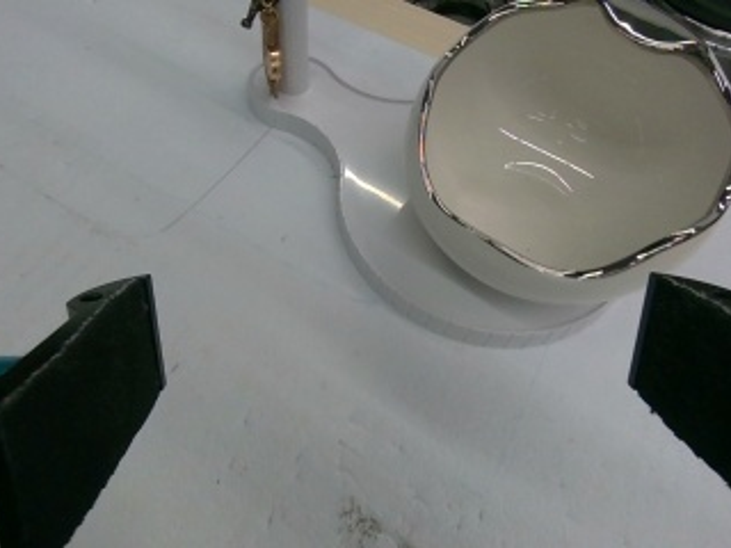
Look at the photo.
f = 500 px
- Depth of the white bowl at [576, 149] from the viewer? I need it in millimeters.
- Roughly 251 mm.
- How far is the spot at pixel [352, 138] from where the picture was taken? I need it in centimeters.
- The depth is 29.4 cm.
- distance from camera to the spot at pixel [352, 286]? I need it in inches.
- Roughly 10.2 in from the viewpoint.
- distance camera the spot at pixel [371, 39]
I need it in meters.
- 0.366 m.
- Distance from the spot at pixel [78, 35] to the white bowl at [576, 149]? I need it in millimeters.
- Roughly 340 mm.
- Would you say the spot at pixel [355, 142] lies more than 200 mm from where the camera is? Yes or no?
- yes
